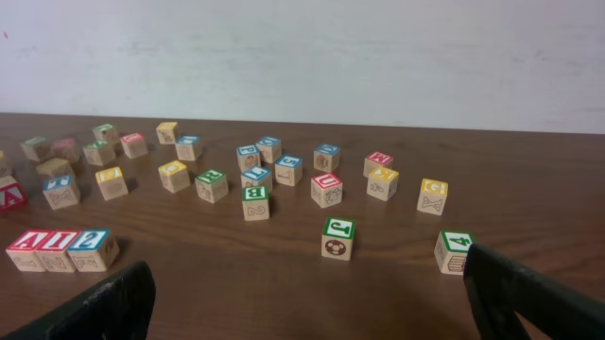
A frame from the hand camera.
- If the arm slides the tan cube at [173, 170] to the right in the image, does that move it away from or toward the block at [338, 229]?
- toward
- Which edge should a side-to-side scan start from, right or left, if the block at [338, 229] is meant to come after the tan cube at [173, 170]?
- left
